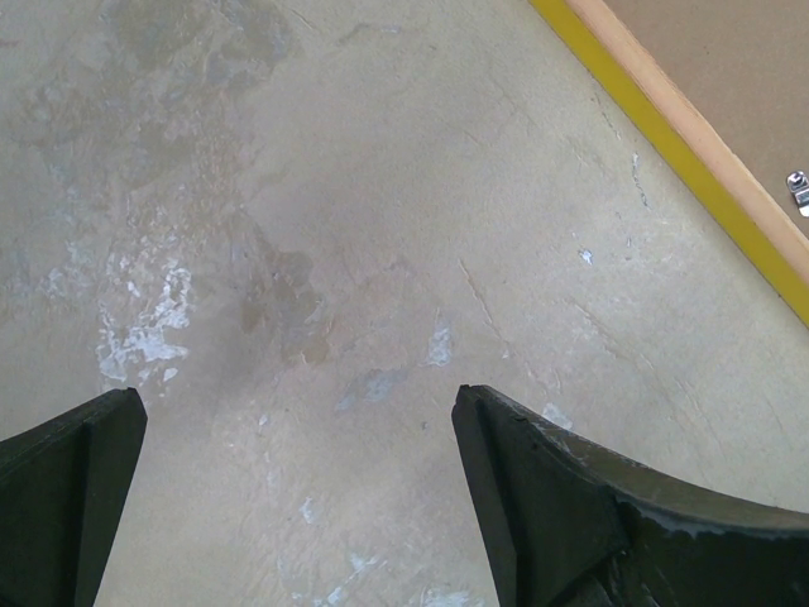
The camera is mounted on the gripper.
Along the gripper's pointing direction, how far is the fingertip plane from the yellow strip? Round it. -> Roughly 5 inches.
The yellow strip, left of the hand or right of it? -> Right.
